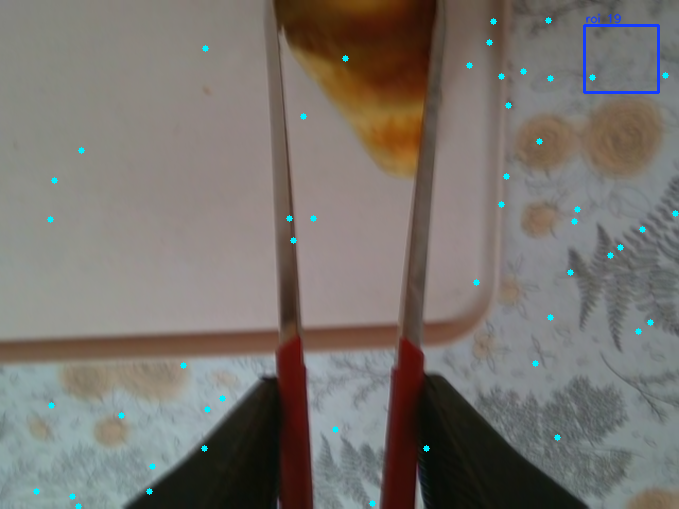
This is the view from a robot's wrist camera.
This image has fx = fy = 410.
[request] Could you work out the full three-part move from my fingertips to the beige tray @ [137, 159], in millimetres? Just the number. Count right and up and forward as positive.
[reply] (-108, 22, 141)
